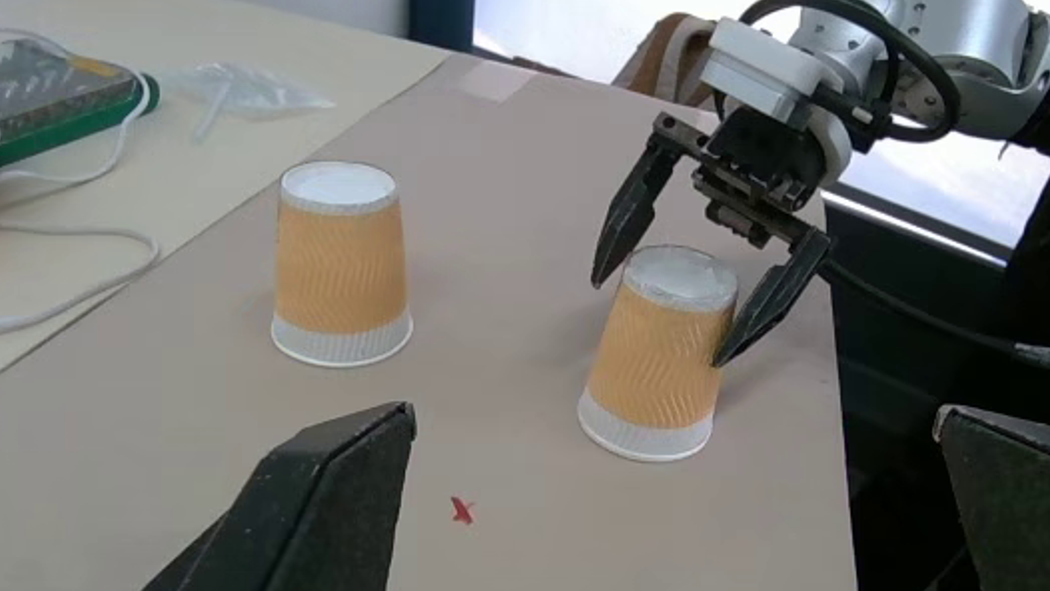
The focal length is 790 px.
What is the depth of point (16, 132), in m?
0.487
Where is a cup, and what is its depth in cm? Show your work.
Position in the image: (340, 230)
Opposite edges: (342, 162), (342, 366)
Apparent size = 366 - 162 = 204 px
Actual size ≈ 9.8 cm
Depth = focal length * actual size / apparent size = 790 * 9.8 / 204 = 38.0 cm
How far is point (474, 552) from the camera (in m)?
0.310
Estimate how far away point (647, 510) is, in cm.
34.5
